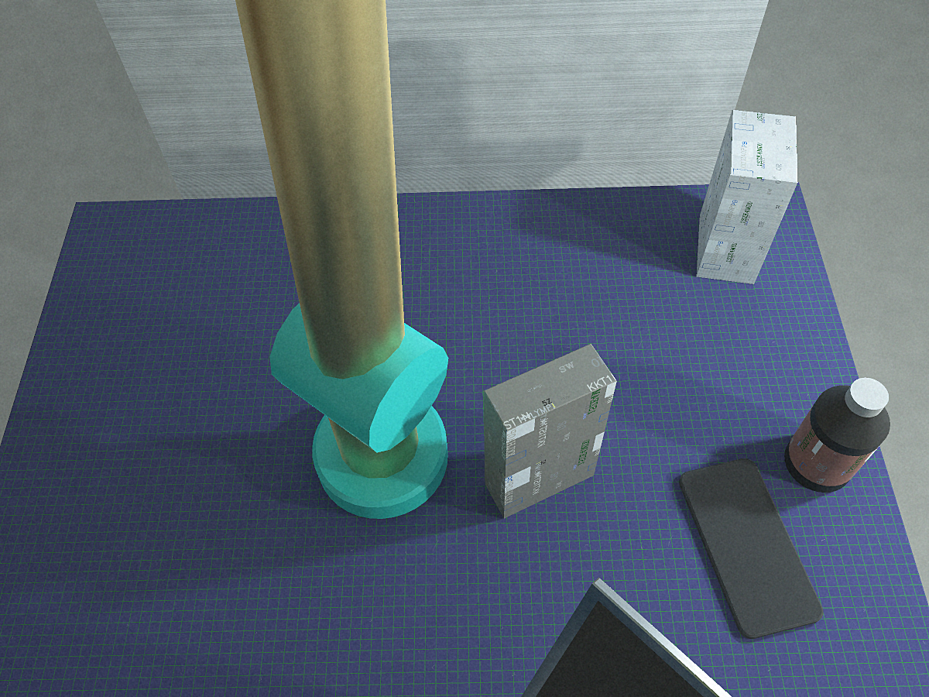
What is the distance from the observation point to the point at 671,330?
34.94 inches

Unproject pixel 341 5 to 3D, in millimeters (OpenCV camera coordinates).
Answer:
(-56, -157, 390)

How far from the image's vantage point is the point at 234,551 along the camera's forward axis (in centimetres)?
77.1

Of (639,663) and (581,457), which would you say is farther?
(581,457)

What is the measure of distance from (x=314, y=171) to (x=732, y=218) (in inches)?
20.11

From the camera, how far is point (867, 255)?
1877 mm

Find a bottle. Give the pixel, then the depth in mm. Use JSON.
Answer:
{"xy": [838, 435], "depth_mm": 712}

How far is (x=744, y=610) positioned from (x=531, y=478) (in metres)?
0.211

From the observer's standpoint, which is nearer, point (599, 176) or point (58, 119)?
point (599, 176)

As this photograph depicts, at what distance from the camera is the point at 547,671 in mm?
604

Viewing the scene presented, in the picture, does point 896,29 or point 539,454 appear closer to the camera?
point 539,454

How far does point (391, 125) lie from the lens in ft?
1.576

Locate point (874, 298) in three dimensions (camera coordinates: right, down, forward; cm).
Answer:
(87.2, -10.6, 181.5)

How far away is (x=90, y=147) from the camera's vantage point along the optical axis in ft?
6.970

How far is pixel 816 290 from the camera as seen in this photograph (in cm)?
91.0

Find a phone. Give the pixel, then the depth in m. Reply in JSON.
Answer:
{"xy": [749, 549], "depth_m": 0.751}

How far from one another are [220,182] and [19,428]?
2.095 feet

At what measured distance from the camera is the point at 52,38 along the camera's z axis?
236.1 cm

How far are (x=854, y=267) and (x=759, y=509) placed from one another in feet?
4.191
